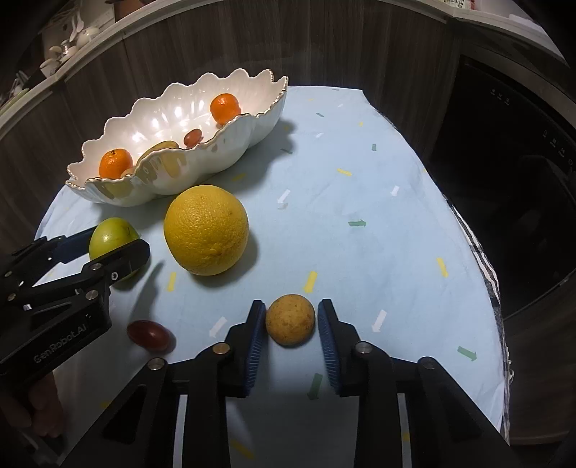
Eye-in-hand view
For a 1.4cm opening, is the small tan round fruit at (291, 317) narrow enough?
no

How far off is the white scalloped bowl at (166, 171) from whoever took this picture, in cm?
approximately 13.5cm

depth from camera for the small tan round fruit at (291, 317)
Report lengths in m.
approximately 0.105m

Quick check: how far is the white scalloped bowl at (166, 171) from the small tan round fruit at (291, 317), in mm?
approximately 129mm

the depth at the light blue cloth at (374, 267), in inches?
approximately 5.5in

